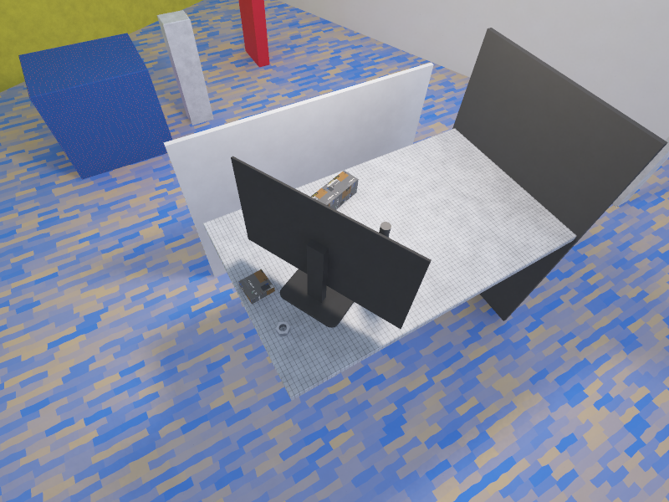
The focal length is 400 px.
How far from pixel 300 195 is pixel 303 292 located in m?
0.419

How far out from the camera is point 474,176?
165.5cm

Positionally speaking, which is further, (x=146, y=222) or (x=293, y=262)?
(x=146, y=222)

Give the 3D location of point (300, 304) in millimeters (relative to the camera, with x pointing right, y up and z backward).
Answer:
(-107, -171, -1263)

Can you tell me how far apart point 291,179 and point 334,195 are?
0.502 meters

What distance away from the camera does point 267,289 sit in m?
1.269

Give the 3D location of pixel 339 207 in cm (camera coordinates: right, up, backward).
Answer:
(1.7, 16.7, -151.7)

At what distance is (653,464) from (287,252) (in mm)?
1836

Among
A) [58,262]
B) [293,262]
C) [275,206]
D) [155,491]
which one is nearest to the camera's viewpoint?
[275,206]

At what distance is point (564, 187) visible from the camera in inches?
57.56

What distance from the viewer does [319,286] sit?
3.922 feet

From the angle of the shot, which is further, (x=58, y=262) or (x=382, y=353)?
(x=58, y=262)

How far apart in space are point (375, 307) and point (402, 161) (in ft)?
2.574

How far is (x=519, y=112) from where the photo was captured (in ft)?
4.922

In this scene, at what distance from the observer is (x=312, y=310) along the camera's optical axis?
4.112 ft

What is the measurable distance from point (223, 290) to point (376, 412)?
98.0 cm

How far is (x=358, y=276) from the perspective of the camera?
108.1 centimetres

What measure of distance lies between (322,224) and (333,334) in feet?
1.276

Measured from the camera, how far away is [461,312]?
209.3cm

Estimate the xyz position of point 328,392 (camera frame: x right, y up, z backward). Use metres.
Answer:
(-0.029, -0.648, -1.823)

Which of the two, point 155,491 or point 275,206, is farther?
point 155,491

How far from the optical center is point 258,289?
49.84 inches

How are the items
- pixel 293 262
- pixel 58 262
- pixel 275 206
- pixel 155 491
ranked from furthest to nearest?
pixel 58 262 → pixel 155 491 → pixel 293 262 → pixel 275 206
